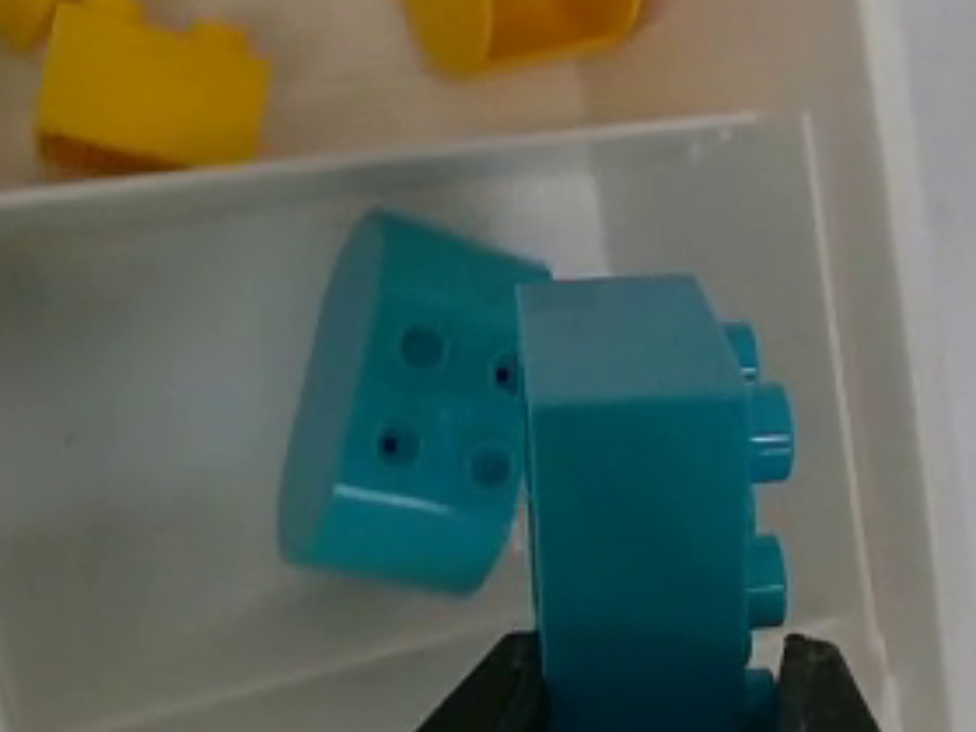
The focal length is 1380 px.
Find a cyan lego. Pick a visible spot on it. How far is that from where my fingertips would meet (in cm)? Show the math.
Where the fingertips would meet: pixel (629, 675), depth ≈ 14.9 cm
Cyan lego: pixel (400, 474), depth ≈ 22.2 cm
Forward = object depth − fingertip depth = 22.2 − 14.9 = 7.3 cm
Right of the fingertips ≈ -4.0 cm
Down from the fingertips ≈ -2.4 cm
Straight-line distance = √(forward² + right² + down²) = √(7.3² + (-4.0)² + (-2.4)²) = 8.7 cm
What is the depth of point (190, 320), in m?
0.244
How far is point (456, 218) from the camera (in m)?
0.262
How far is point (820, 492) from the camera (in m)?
0.236
